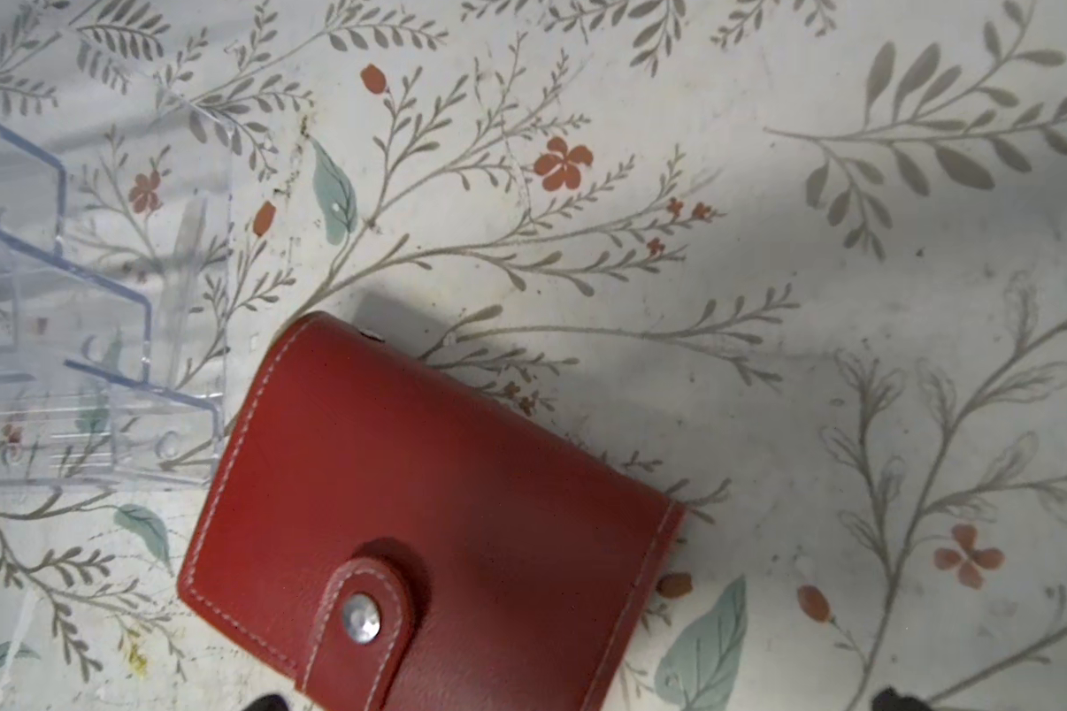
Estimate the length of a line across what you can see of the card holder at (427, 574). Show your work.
True size ≈ 9.9 cm
Edges: (218, 469), (612, 682)
Apparent size = √((612 − 218)² + (682 − 469)²) = 448 px
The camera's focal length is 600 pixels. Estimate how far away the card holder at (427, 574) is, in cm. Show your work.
Depth = focal length × true size ÷ apparent size = 600 × 9.9 ÷ 448 = 13.3 cm
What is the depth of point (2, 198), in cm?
20.2
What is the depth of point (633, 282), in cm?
14.9
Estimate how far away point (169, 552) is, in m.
0.176
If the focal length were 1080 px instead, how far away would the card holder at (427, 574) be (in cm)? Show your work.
Depth = focal length × true size ÷ apparent size = 1080 × 9.9 ÷ 448 = 23.9 cm
